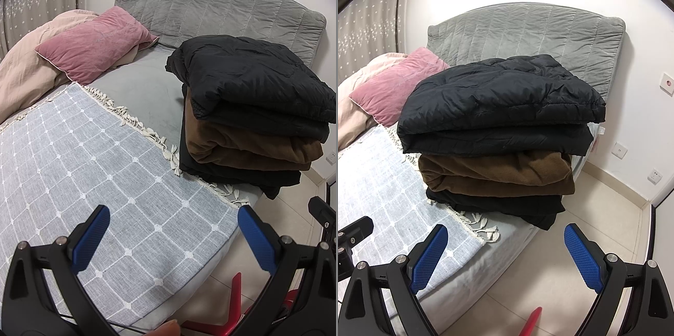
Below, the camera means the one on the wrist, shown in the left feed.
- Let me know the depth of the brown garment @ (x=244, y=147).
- 210 millimetres.
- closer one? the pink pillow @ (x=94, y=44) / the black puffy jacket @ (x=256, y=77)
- The black puffy jacket.
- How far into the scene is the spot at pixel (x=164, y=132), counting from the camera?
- 398 millimetres.
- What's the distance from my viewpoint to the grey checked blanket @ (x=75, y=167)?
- 322 millimetres.
